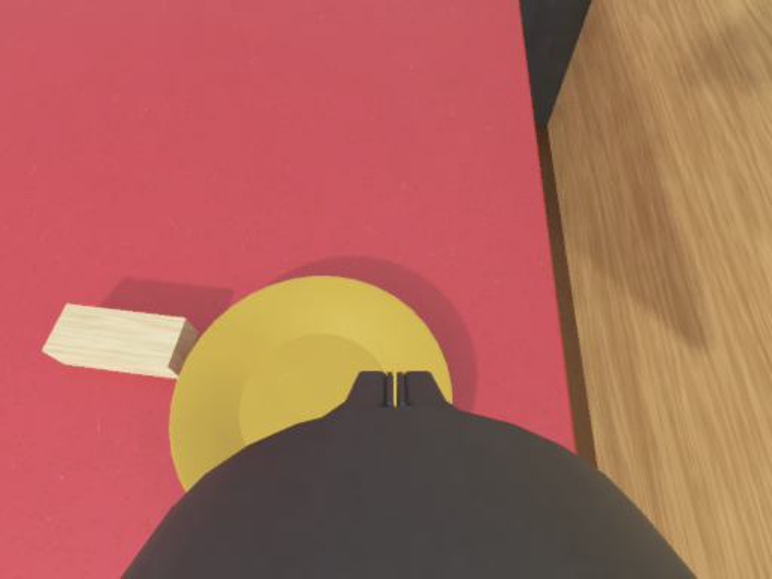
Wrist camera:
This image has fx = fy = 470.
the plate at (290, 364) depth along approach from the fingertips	203 millimetres
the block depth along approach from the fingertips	192 millimetres
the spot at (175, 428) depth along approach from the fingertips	159 millimetres
